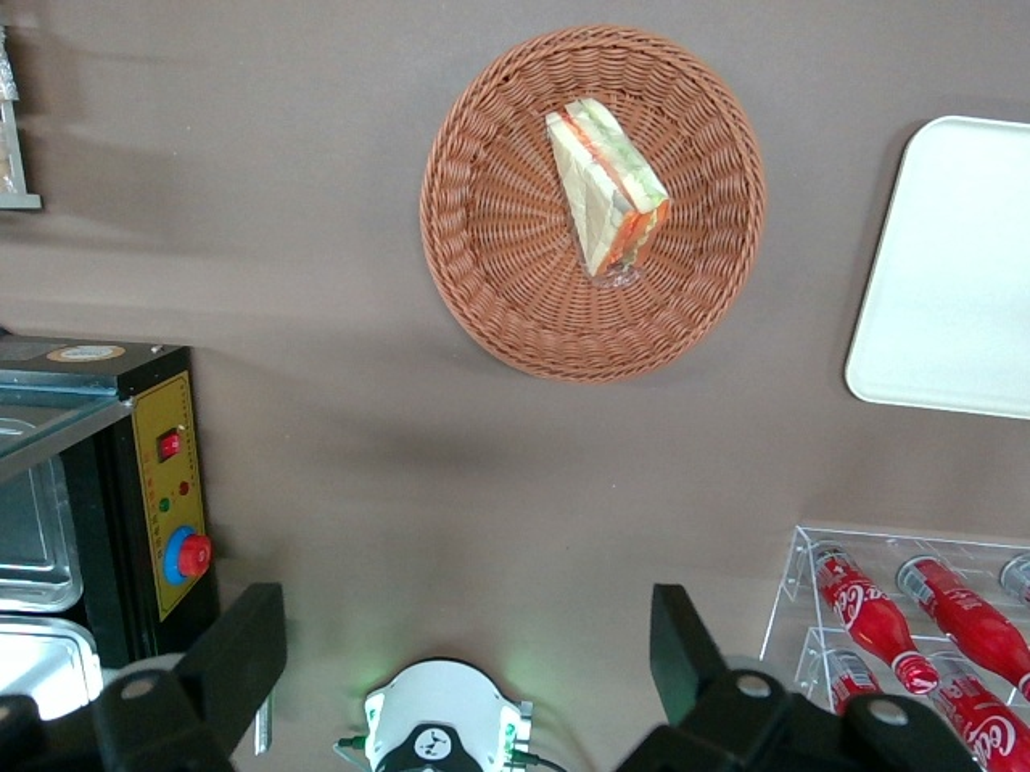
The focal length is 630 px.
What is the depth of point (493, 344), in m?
0.565
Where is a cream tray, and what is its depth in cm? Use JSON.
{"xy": [950, 274], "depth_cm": 58.9}
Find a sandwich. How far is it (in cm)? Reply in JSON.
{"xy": [607, 185], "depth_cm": 47.0}
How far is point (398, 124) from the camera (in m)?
0.565
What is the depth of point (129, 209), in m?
0.593
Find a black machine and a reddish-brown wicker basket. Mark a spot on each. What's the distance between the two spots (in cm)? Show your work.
Black machine: pixel (145, 500), depth ≈ 56.4 cm
Reddish-brown wicker basket: pixel (501, 240), depth ≈ 57.9 cm
Offset across the image ≈ 40.3 cm
Depth offset = 57.9 − 56.4 = 1.5 cm
Distance = √(offset across the image² + depth offset²) = √(40.3² + 1.5²) = 40.3 cm
